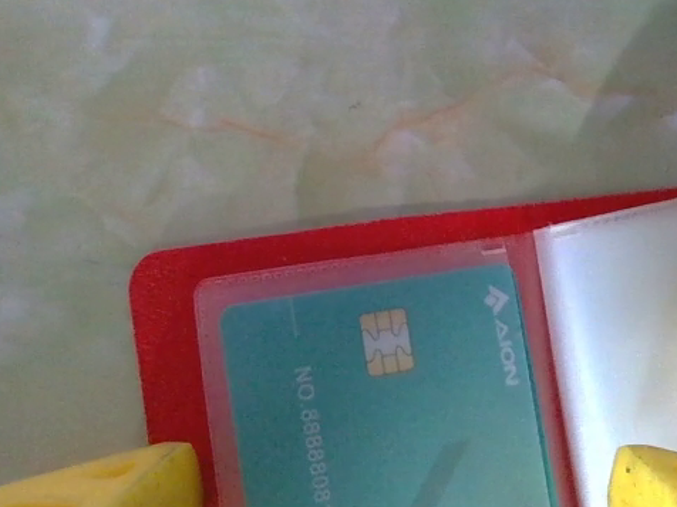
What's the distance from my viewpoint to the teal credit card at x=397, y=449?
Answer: 3.9 inches
